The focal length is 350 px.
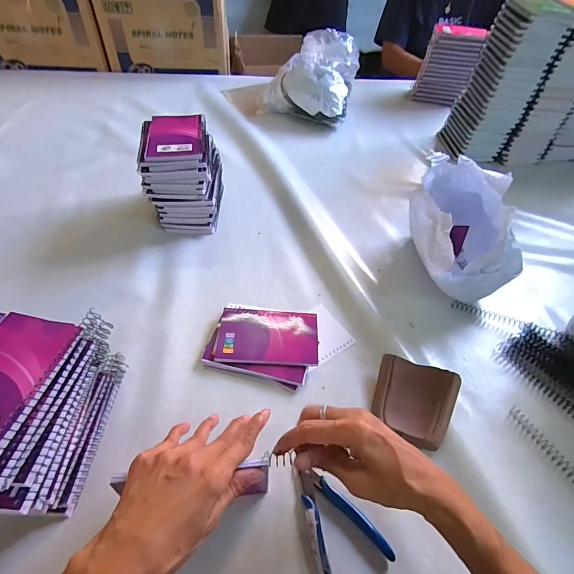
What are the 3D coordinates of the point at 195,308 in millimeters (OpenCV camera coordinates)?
(-130, 30, 506)

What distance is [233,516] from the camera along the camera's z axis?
348 mm

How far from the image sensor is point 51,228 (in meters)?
0.604

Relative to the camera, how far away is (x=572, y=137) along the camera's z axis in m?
0.819

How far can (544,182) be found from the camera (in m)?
0.874

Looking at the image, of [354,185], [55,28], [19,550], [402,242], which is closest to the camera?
[19,550]

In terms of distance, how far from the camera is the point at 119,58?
1060mm

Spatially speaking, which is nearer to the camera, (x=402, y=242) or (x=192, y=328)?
(x=192, y=328)

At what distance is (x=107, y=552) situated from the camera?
0.231 metres

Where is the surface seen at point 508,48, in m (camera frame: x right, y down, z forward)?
(0.429, -0.461, 0.687)

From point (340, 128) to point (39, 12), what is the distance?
88.7cm

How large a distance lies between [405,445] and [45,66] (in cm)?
140.2

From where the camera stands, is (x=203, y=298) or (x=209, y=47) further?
(x=209, y=47)

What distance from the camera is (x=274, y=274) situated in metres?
0.568

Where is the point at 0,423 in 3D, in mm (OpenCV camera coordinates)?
(-223, 107, 276)

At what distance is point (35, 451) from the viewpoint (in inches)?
11.49

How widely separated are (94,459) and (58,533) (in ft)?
0.211

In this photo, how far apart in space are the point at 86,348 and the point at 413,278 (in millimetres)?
462

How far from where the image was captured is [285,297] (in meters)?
0.533

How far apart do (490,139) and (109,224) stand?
82.7 cm

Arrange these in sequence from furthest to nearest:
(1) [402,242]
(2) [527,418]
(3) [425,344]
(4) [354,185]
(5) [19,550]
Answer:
(4) [354,185]
(1) [402,242]
(3) [425,344]
(2) [527,418]
(5) [19,550]

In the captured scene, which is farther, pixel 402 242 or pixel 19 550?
pixel 402 242

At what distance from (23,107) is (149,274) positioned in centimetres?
73.4
